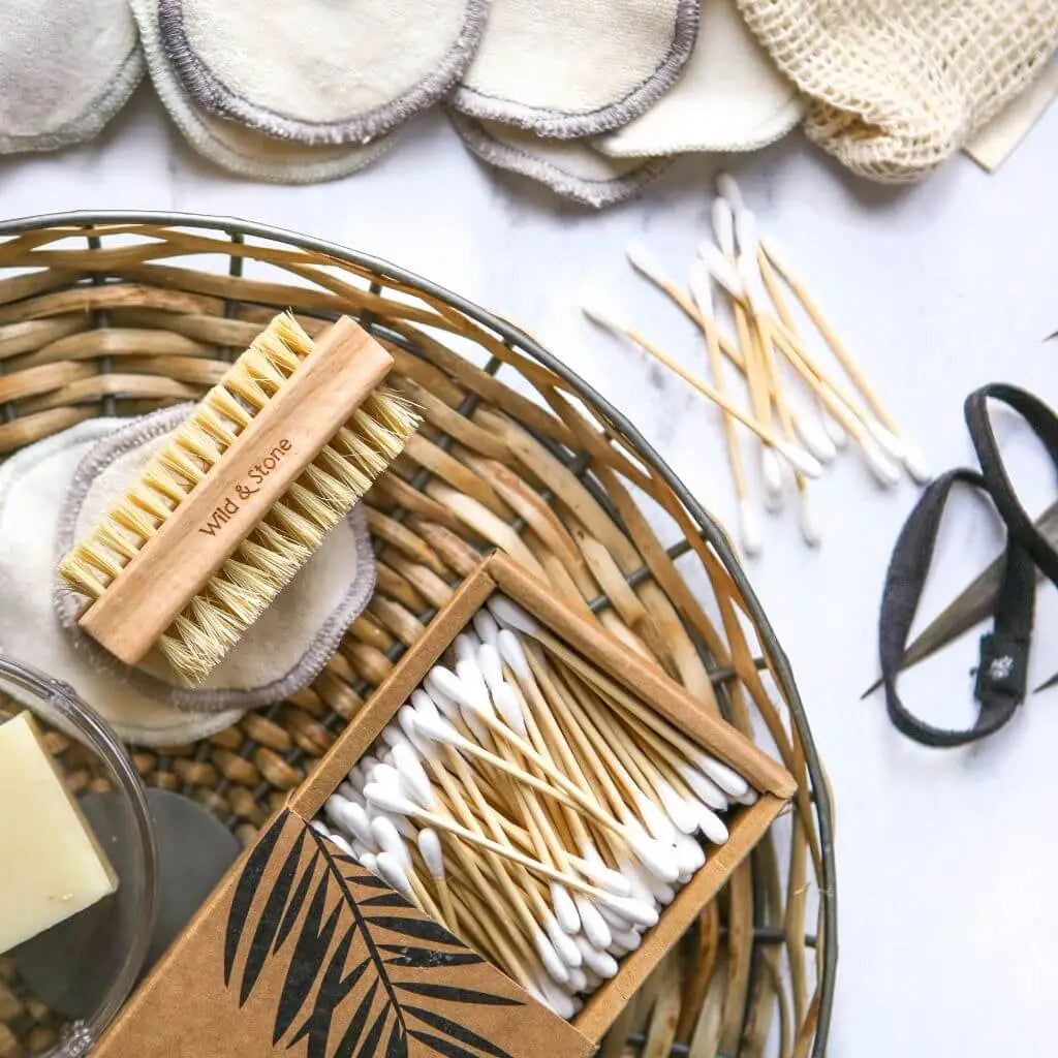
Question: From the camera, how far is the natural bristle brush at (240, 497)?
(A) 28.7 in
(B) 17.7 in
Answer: B

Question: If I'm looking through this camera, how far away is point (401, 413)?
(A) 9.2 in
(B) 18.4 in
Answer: B

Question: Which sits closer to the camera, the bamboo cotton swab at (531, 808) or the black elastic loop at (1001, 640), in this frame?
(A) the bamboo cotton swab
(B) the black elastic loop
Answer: A

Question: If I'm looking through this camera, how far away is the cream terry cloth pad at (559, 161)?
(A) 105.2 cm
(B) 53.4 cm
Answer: B

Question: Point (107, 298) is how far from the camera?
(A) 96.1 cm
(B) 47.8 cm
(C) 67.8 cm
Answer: B

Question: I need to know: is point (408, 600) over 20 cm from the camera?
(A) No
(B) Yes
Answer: B

